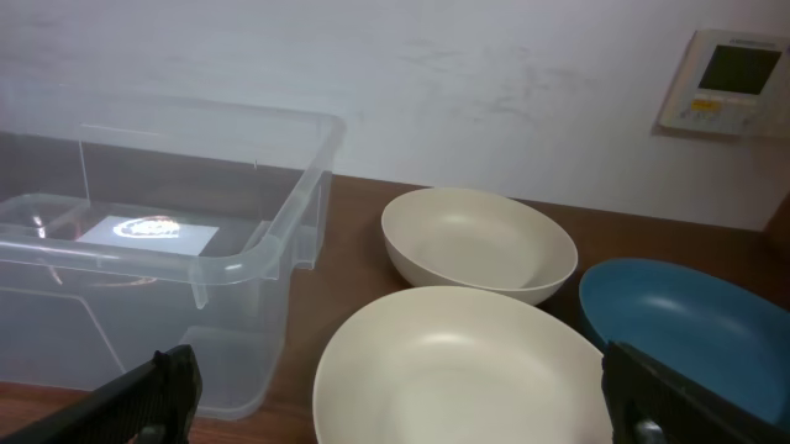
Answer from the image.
Prompt: After spinning the image half a turn, is the container at column 166, row 189 on the left-hand side?
Response: No

Prompt: If the container at column 166, row 189 were knocked straight sideways toward the farther of the photo's left and right edges, which edge would it head for, right or left?
Response: Right

Prompt: Would you be wrong to say the blue bowl at column 689, row 318 is in neither the centre nor the right of the picture?
Response: Yes

